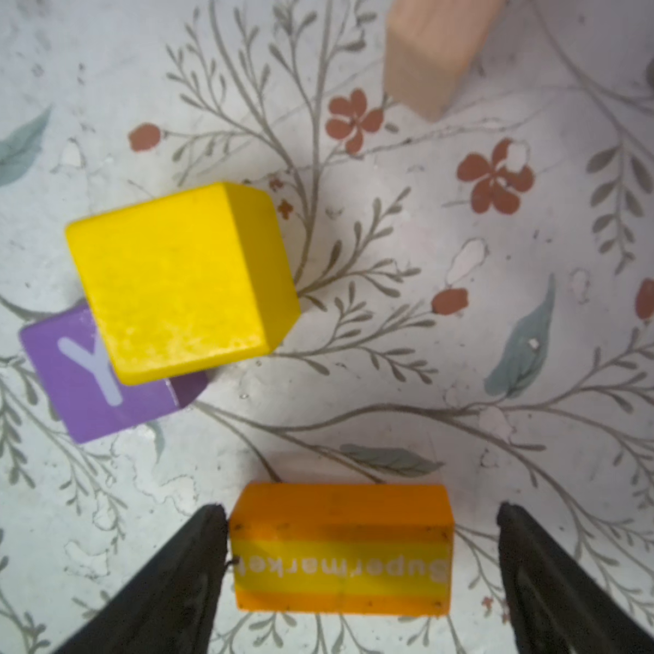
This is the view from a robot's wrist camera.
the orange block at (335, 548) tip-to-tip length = 5.6 centimeters.
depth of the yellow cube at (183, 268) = 6.3 centimeters.
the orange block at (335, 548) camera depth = 9.3 centimeters.
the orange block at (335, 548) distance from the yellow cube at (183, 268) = 7.4 centimeters.
